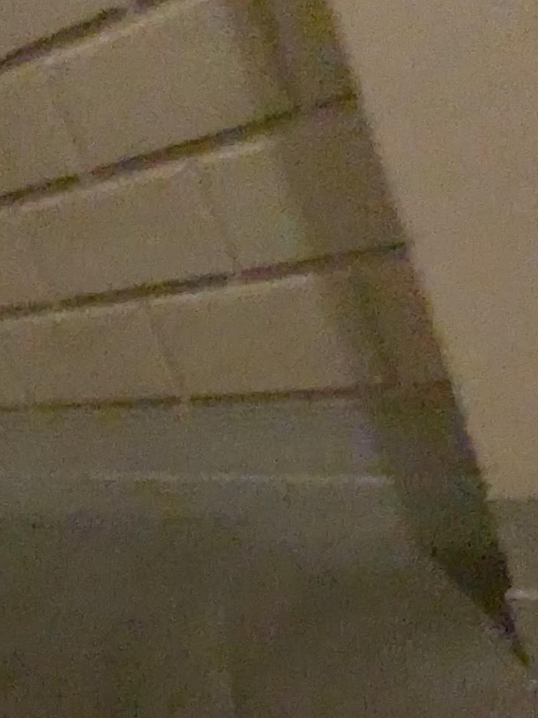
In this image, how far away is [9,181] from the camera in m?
2.86

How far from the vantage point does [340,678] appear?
2221 mm

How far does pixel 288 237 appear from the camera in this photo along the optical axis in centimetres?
240

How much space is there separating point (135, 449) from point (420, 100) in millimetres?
1590

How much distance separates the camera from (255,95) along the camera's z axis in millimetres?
2288

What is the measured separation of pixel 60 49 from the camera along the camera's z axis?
2539mm

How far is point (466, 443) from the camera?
1.97 metres

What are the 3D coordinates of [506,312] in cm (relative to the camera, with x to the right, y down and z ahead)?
(33, -6, 174)

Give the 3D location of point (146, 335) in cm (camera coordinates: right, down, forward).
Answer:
(-29, -5, 284)

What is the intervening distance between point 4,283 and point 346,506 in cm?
108

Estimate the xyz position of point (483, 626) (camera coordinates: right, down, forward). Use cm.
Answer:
(40, 49, 222)

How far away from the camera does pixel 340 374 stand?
2498 millimetres

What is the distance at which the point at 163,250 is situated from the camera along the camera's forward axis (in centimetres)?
266

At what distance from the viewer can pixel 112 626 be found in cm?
277
